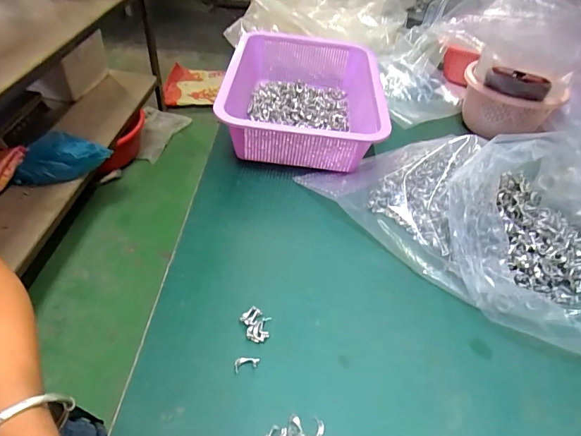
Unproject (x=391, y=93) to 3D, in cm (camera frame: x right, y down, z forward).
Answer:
(17.9, -22.2, 71.7)

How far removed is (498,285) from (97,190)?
1423 mm

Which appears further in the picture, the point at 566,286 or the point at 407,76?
the point at 407,76

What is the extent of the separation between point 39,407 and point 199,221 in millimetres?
254

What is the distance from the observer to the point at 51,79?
4.678ft

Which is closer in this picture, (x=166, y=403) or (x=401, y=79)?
(x=166, y=403)

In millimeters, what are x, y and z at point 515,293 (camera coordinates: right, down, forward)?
(231, 77, 419)

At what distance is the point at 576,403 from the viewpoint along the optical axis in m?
0.356

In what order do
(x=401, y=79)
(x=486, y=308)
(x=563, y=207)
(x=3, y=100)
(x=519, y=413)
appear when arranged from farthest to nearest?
(x=3, y=100)
(x=401, y=79)
(x=563, y=207)
(x=486, y=308)
(x=519, y=413)

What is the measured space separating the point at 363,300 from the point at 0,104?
152.8 cm

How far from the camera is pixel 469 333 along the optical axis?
0.396 m

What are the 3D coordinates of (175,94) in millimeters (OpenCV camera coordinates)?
(-565, -604, 1918)

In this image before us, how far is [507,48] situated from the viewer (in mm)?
588

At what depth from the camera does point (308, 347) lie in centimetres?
36.8

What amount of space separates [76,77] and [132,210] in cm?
56.3

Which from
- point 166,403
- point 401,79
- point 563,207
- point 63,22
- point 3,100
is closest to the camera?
point 166,403

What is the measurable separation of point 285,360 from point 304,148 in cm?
29.7

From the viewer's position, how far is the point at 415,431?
0.321 meters

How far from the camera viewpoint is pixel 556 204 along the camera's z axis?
0.505 meters

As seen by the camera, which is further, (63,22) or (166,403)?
(63,22)

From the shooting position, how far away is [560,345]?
375mm

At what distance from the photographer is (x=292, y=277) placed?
1.376ft

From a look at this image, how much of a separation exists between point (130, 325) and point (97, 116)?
840 millimetres
